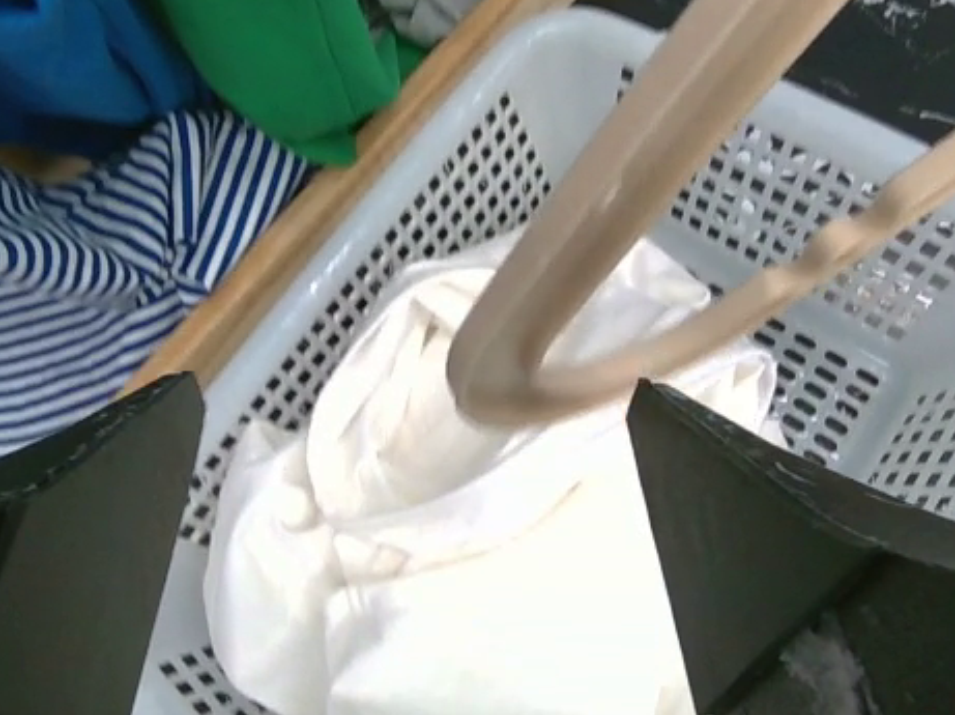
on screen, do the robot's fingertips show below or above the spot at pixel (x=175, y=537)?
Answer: above
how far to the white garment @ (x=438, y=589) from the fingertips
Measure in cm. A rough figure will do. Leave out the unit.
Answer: 16
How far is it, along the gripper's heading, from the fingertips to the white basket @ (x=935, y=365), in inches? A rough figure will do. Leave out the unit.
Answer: 5
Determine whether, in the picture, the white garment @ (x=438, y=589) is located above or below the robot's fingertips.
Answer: below
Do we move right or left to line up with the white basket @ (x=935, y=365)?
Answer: right
